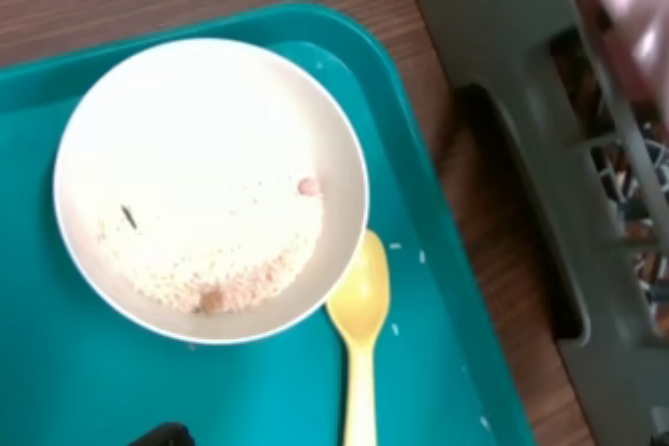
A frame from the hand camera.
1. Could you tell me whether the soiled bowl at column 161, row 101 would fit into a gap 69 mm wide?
no
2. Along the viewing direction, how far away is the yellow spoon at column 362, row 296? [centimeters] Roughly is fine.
about 31 cm
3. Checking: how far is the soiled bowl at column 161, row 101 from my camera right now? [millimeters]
about 270 mm
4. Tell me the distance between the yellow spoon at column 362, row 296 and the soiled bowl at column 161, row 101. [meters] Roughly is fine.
about 0.12 m
